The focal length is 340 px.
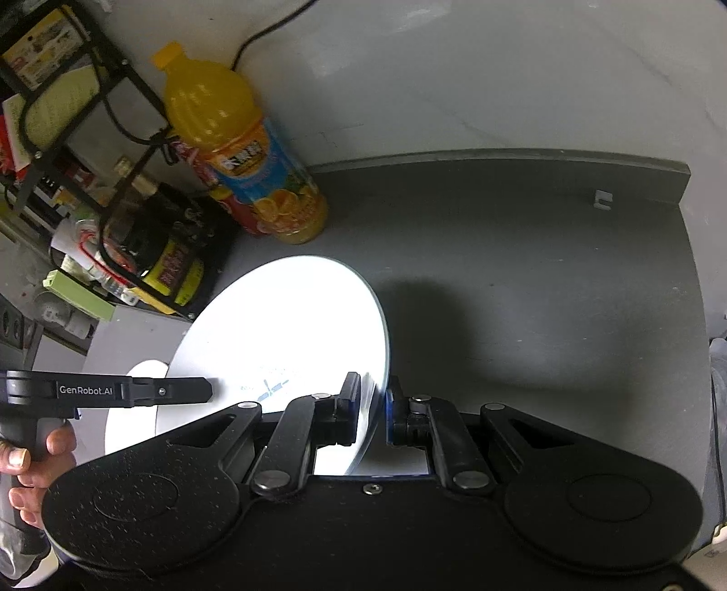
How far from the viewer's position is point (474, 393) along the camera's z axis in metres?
0.261

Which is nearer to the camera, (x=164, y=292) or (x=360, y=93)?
(x=360, y=93)

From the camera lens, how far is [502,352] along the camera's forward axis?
0.267m

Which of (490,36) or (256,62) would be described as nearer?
(490,36)

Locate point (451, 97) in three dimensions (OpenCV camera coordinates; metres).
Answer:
(0.071, -0.187, 0.264)

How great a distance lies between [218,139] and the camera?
0.261 metres

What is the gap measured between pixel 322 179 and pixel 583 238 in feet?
1.004

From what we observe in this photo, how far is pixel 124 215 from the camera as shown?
0.313m

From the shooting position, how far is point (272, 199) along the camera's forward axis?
33.5cm

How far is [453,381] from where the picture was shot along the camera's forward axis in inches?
10.71

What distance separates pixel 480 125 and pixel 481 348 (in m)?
0.212

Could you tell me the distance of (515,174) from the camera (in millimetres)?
308

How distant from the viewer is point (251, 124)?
27.2cm

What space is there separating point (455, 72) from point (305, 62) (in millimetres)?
141

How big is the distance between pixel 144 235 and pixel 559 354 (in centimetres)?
46.4

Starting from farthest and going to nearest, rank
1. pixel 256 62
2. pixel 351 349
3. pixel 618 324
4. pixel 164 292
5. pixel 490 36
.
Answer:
pixel 164 292 → pixel 256 62 → pixel 618 324 → pixel 490 36 → pixel 351 349

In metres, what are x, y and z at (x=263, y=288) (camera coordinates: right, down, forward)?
(-0.067, -0.007, 0.196)

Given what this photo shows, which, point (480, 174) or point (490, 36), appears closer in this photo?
point (490, 36)

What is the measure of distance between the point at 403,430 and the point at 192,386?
14.3cm

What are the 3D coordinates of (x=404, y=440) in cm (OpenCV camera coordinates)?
(0.9, 4.3, 9.6)

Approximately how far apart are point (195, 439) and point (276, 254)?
366 millimetres

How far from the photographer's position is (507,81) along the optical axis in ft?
0.756

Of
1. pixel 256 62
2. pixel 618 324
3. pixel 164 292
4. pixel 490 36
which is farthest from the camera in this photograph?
pixel 164 292
